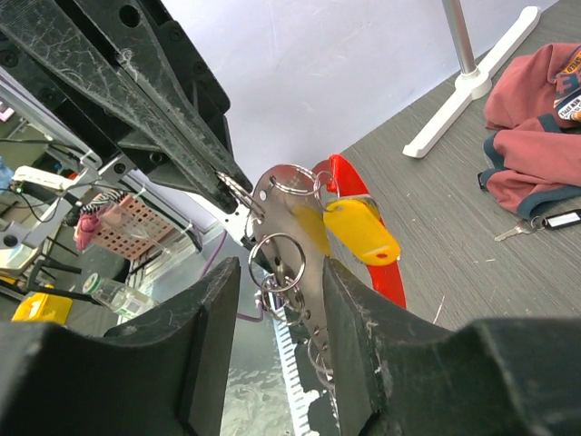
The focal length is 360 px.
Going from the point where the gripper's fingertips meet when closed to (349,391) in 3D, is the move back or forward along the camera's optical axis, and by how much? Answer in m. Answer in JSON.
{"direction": "back", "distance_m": 0.060}

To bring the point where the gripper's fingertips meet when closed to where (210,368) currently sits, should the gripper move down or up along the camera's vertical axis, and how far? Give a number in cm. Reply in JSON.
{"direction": "down", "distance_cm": 2.0}

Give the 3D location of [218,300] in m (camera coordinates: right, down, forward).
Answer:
(-0.019, 0.022, 0.101)

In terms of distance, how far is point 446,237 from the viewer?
0.52 metres

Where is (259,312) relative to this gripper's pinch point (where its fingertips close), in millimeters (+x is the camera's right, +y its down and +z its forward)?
(-46, 145, 497)

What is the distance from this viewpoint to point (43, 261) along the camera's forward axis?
7.928ft

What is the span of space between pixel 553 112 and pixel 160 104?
548mm

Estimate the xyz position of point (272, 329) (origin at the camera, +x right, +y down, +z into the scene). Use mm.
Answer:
(-22, 183, 608)

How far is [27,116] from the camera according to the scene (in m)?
0.65

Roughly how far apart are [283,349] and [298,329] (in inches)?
1.53

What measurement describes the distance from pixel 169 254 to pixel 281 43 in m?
0.61

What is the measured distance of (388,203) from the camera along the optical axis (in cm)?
62.1

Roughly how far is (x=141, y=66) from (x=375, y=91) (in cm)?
72.3

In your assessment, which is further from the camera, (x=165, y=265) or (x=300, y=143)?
(x=165, y=265)

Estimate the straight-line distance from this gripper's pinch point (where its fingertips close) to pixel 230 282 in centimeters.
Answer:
3.2

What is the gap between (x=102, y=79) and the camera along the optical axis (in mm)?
135

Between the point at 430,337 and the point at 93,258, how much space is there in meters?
1.88

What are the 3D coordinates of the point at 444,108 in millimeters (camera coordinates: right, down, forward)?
(288, -206, 643)

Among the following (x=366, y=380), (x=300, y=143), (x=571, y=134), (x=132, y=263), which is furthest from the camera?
(x=132, y=263)

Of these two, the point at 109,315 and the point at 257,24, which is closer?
the point at 257,24

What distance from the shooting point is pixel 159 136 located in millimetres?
137

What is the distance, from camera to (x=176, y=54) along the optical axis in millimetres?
170

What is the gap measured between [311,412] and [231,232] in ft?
0.91

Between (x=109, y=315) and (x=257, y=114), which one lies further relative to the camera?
(x=109, y=315)

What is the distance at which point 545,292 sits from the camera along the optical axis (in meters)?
0.41

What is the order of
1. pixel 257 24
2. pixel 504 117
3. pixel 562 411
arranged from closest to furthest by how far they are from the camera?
pixel 562 411, pixel 504 117, pixel 257 24

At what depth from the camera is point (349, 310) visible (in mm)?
89
